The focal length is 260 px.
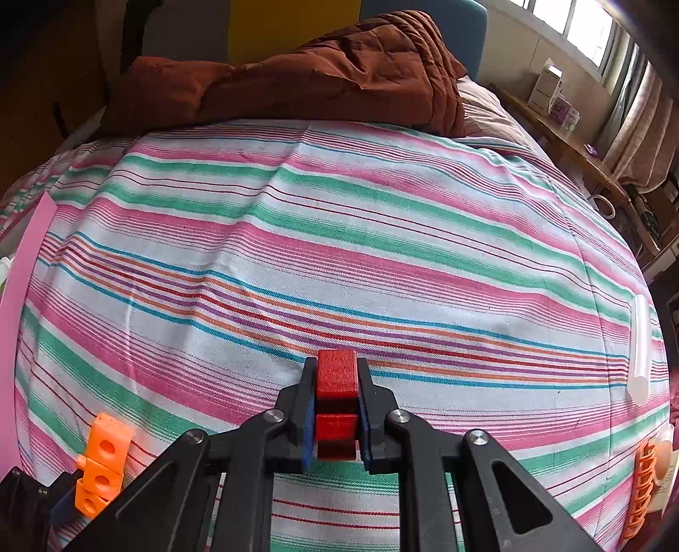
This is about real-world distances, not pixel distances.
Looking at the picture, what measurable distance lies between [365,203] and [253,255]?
8.8 cm

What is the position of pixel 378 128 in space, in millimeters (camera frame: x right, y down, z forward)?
(49, -186, 241)

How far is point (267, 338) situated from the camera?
12.6 centimetres

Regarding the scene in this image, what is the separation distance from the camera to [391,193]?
18.6cm

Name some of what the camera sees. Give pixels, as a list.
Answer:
- white tube (640, 347)
- brown quilt (306, 71)

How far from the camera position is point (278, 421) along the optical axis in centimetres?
7.6

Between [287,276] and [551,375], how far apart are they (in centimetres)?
19.0

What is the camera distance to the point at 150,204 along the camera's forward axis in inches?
6.31

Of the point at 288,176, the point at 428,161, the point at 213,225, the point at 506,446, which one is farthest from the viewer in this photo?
the point at 428,161

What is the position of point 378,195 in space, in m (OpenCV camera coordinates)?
(0.034, -0.076, 0.183)

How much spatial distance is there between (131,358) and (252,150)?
19.3 cm

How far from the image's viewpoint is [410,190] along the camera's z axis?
19.1 centimetres

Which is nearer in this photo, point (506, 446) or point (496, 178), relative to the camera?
point (506, 446)

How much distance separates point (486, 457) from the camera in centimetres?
5.5

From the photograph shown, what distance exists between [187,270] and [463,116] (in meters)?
0.377

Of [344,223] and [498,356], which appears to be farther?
[344,223]

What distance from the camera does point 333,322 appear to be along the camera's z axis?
0.438 ft

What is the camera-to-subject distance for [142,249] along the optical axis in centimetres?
14.1
